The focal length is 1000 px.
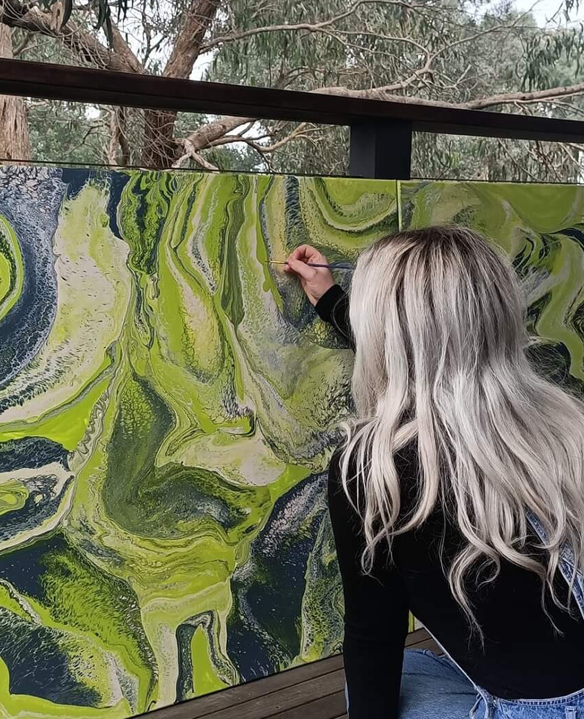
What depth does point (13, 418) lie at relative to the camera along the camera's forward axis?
5.47 feet

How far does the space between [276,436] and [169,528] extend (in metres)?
0.30

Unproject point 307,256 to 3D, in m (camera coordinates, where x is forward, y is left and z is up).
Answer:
(2.02, -0.03, 0.21)

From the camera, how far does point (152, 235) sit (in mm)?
1816

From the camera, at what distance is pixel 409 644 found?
85.3 inches

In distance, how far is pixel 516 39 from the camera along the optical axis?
789 cm

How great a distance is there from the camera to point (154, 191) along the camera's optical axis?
1.82m

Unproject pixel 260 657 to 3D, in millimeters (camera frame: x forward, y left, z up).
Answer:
(1992, 65, -607)

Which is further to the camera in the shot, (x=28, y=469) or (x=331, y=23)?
(x=331, y=23)

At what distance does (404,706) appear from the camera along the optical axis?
1.62 m

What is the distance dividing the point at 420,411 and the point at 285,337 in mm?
666

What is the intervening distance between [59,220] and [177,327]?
299 mm

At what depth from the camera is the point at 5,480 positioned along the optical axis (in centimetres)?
166

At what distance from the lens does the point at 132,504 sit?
5.94ft

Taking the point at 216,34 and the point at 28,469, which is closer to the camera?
the point at 28,469

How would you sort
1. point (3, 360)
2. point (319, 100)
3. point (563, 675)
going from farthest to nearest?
point (319, 100), point (3, 360), point (563, 675)

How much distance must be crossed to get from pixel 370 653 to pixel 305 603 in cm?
59

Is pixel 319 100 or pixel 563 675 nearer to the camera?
pixel 563 675

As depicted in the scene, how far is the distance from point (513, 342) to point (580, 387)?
118 cm

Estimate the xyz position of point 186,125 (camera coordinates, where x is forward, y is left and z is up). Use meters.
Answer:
(6.86, 0.72, 1.59)

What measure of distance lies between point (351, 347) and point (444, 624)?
32.4 inches

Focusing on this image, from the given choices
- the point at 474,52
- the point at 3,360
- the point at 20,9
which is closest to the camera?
the point at 3,360

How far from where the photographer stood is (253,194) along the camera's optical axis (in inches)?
76.8
